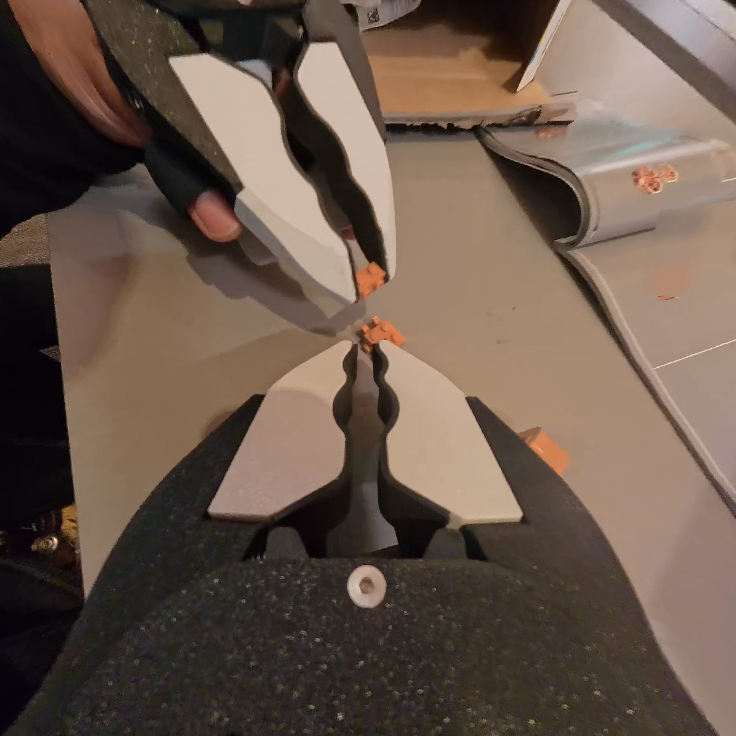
range to the spot at <709, 160> (m) = 0.208
depth difference (the spot at <639, 338> farther than the spot at <706, 688>) (m) = 0.058
distance the spot at <405, 436> to the spot at <709, 160> (m) = 0.290
estimated depth of the spot at <405, 436> (m) = 0.082
the spot at <639, 338> to the spot at <624, 205> dist (m) = 0.082
Distance (the spot at <706, 688>, the spot at <321, 582>) (m) = 0.202
the spot at <321, 582> vs the spot at <624, 205> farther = spot at <624, 205>
estimated depth of the spot at <609, 177> (m) = 0.195
